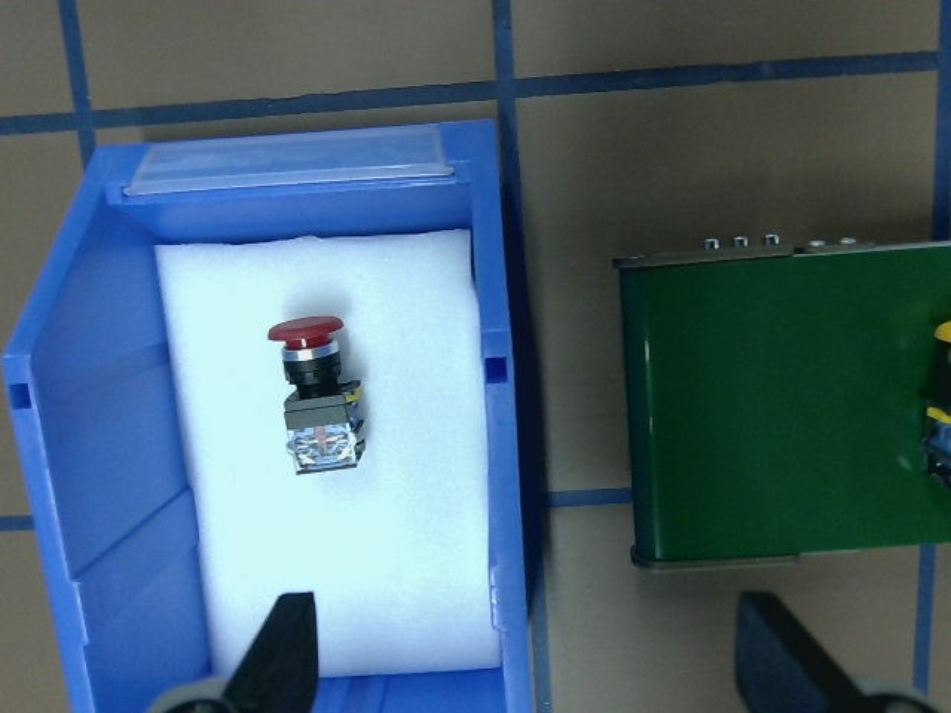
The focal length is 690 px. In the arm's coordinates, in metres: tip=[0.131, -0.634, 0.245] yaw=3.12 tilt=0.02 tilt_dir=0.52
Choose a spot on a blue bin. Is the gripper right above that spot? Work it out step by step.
Blue bin: pixel (505, 444)
Where the gripper would land: (518, 470)
Gap right in the picture: about -0.004 m
Gap up in the picture: about 0.011 m
Picture right, in the arm's axes = (cos(yaw), sin(yaw)) = (cos(3.12), sin(3.12)) = (-1.000, 0.022)
Picture up, in the arm's axes = (-sin(yaw), cos(yaw)) = (-0.022, -1.000)
Move = gap right * picture right + gap up * picture up = -0.004 * (-1.000, 0.022) + 0.011 * (-0.022, -1.000) = (0.004, -0.011) m
New position = tip + move = (0.131, -0.634) + (0.004, -0.011) = (0.135, -0.645) m
Distance to move = sqrt(0.004^2 + (-0.011)^2) = 0.012 m
Lined up (within 0.02 m)? 0.012 < 0.02, so yes
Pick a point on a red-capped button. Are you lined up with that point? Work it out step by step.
Red-capped button: pixel (321, 394)
Where the gripper would land: (518, 470)
Gap right in the picture: about -0.097 m
Gap up in the picture: about 0.018 m
Picture right, in the arm's axes = (cos(yaw), sin(yaw)) = (cos(3.12), sin(3.12)) = (-1.000, 0.022)
Picture up, in the arm's axes = (-sin(yaw), cos(yaw)) = (-0.022, -1.000)
Move = gap right * picture right + gap up * picture up = -0.097 * (-1.000, 0.022) + 0.018 * (-0.022, -1.000) = (0.097, -0.020) m
New position = tip + move = (0.131, -0.634) + (0.097, -0.020) = (0.228, -0.654) m
Distance to move = sqrt(0.097^2 + (-0.020)^2) = 0.099 m
Lined up (within 0.02 m)? 0.099 >= 0.02, so no
